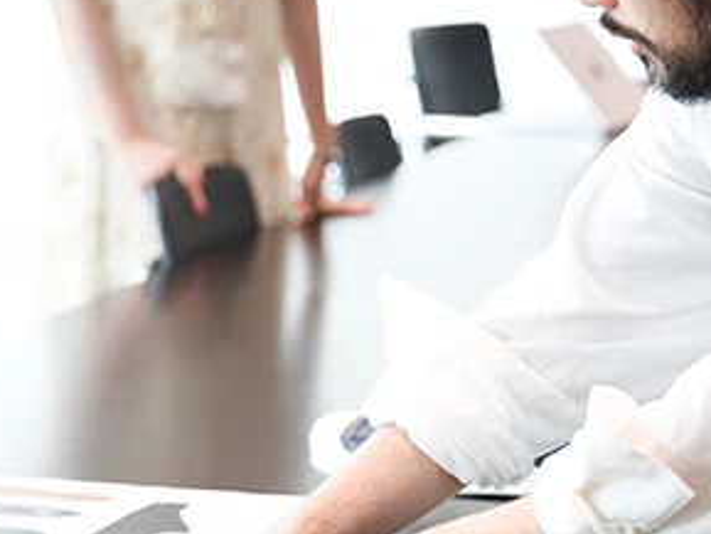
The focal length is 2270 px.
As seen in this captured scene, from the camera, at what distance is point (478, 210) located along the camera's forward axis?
407cm

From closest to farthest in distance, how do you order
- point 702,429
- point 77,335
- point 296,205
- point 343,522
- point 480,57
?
point 702,429 → point 343,522 → point 77,335 → point 296,205 → point 480,57

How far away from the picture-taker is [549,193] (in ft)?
14.1

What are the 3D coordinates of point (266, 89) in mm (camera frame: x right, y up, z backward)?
(-166, 332, -4264)

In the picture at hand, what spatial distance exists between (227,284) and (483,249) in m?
0.48

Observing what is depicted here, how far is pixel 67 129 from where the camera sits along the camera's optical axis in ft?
13.4

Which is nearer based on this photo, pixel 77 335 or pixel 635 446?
pixel 635 446

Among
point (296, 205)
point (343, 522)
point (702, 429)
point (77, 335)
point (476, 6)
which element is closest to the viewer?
point (702, 429)

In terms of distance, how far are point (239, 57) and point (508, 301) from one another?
233 centimetres

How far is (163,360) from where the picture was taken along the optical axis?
2850mm

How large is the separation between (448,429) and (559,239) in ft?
0.65

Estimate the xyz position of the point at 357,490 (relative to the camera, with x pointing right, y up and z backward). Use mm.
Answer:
(2, -175, -1781)

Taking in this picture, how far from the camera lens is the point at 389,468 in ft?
5.87

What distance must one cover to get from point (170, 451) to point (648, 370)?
0.71 meters

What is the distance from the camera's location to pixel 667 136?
1.80 metres

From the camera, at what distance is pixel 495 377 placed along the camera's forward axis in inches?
70.8

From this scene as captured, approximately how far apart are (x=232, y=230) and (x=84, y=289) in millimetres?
442

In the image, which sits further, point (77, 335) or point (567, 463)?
point (77, 335)

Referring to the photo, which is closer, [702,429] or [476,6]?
[702,429]

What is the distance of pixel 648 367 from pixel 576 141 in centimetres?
329

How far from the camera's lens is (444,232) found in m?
3.84

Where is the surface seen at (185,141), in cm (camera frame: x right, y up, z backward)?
(-31, 23, -415)

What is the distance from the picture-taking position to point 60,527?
6.86 feet
